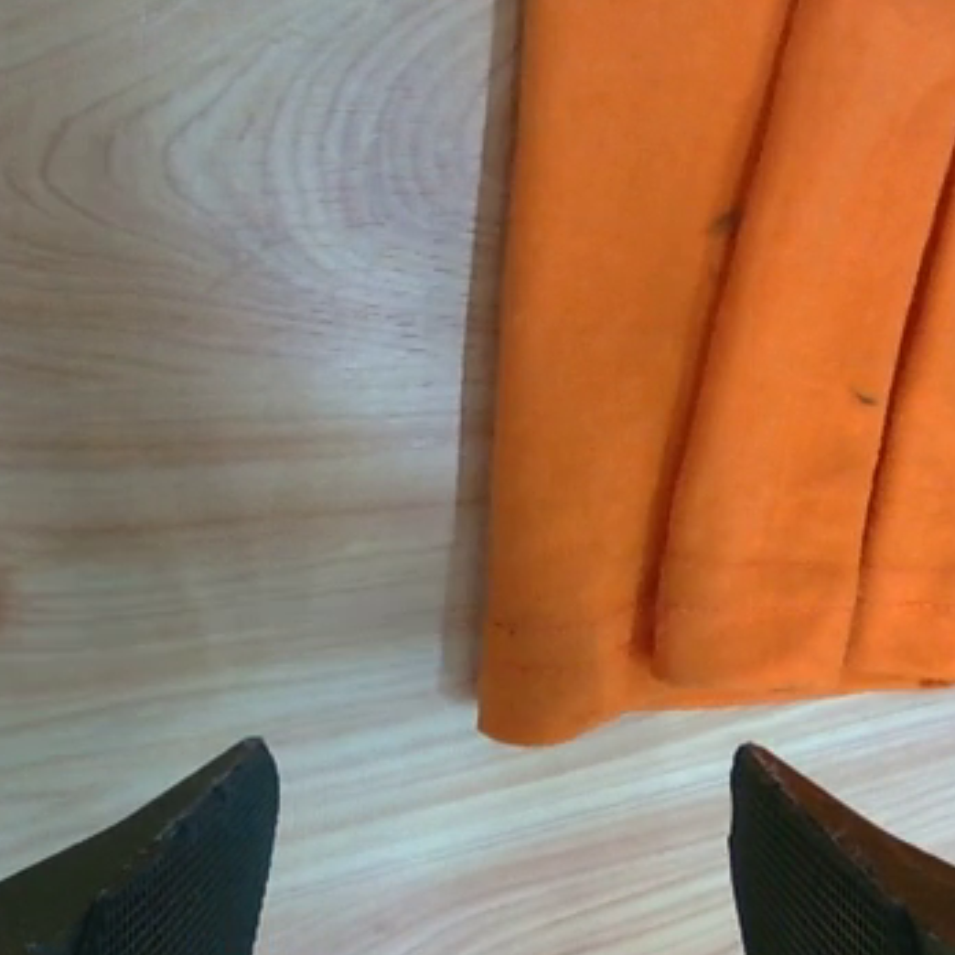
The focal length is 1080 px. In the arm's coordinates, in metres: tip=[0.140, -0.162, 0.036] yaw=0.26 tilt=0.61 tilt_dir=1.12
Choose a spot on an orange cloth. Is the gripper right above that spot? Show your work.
Orange cloth: pixel (937, 281)
Going straight down, the gripper lands at: (421, 687)
Offset right in the picture ≈ 0.088 m
Offset up in the picture ≈ 0.062 m
Picture right, in the arm's axes = (cos(yaw), sin(yaw)) = (cos(0.26), sin(0.26)) = (0.966, 0.257)
Picture up, in the arm's axes = (-sin(yaw), cos(yaw)) = (-0.257, 0.966)
Move = offset right × picture right + offset up × picture up = 0.088 × (0.966, 0.257) + 0.062 × (-0.257, 0.966) = (0.069, 0.083) m
New position = tip + move = (0.140, -0.162) + (0.069, 0.083) = (0.209, -0.079) m
Distance to move = √(0.069² + 0.083²) = 0.108 m
Lined up (within 0.02 m)? 0.108 ≥ 0.02, so no
